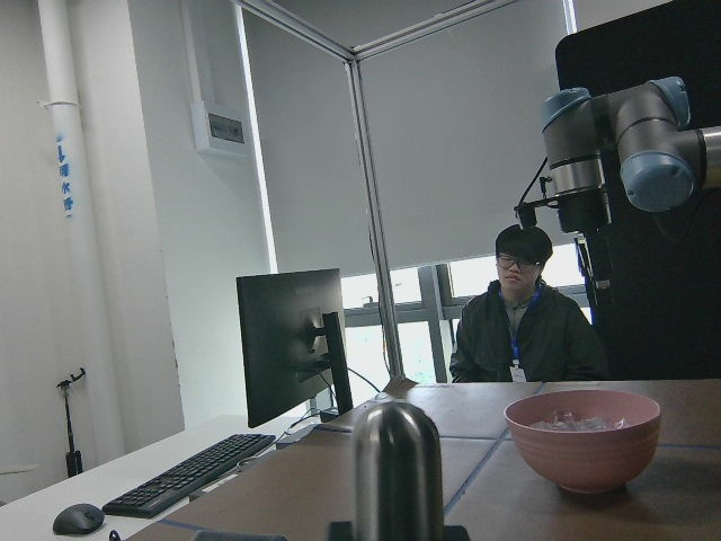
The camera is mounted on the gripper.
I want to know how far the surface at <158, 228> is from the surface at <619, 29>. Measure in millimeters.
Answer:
2106mm
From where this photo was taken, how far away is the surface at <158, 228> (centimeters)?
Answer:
239.9cm
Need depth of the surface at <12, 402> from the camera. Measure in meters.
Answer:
2.377m
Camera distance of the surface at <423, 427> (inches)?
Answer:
5.1in
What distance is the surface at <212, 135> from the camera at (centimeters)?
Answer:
272.2cm
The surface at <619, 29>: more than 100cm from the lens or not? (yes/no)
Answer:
yes
